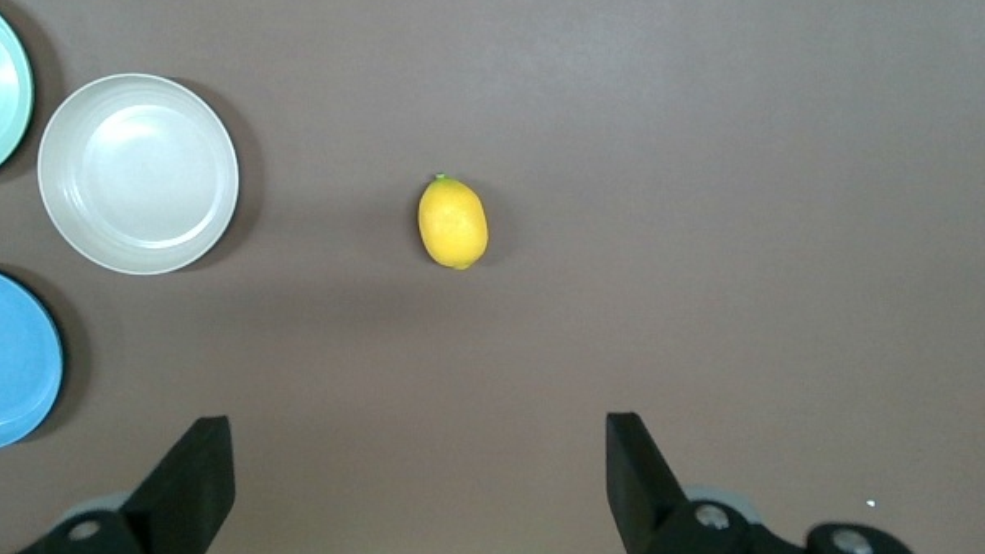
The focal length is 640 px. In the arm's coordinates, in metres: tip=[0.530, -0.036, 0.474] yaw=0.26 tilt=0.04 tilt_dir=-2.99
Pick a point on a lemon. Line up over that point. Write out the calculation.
Lemon: pixel (453, 222)
Where the gripper would land: (463, 205)
Error right in the picture ≈ -0.009 m
Error up in the picture ≈ -0.016 m
Picture right, in the arm's axes = (cos(yaw), sin(yaw)) = (cos(0.26), sin(0.26)) = (0.966, 0.257)
Picture up, in the arm's axes = (-sin(yaw), cos(yaw)) = (-0.257, 0.966)
Move = error right × picture right + error up × picture up = -0.009 × (0.966, 0.257) + (-0.016) × (-0.257, 0.966) = (-0.005, -0.018) m
Target = tip + move = (0.530, -0.036) + (-0.005, -0.018) = (0.525, -0.054) m
Distance to move = √((-0.005)² + (-0.018)²) = 0.019 m
Already lined up (within 0.02 m)? 0.019 < 0.02, so yes
